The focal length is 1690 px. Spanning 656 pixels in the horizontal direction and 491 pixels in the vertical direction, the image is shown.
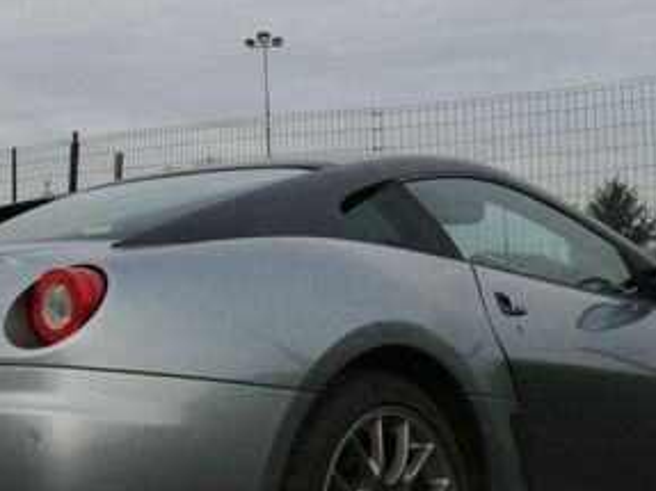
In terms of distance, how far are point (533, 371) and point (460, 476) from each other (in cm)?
43

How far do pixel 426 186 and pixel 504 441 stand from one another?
78 cm

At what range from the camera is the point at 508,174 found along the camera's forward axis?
5.18 m

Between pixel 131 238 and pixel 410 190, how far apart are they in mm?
995

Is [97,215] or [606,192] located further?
[606,192]

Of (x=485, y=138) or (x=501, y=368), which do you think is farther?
(x=485, y=138)

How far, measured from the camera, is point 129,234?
13.3 feet

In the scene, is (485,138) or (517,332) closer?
(517,332)

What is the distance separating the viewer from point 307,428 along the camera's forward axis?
3.89m

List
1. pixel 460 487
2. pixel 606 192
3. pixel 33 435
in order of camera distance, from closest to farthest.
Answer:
1. pixel 33 435
2. pixel 460 487
3. pixel 606 192

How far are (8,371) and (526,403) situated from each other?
60.9 inches

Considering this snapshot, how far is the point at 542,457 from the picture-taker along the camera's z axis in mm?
4572

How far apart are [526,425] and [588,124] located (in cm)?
547

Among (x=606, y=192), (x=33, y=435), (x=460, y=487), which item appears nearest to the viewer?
(x=33, y=435)

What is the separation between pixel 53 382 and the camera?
3541 mm

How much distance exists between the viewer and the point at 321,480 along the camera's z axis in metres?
3.87

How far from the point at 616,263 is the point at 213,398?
6.72 feet

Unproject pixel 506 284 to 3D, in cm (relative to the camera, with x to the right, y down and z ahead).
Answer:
(49, 11, 466)

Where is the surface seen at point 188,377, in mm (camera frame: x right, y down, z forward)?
(-302, 287, 3655)

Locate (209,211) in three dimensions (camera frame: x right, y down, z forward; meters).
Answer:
(-0.29, -0.08, 4.14)

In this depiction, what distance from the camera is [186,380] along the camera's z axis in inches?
144

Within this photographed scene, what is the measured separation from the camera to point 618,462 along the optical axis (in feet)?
15.9

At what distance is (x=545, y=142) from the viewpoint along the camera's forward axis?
32.6ft
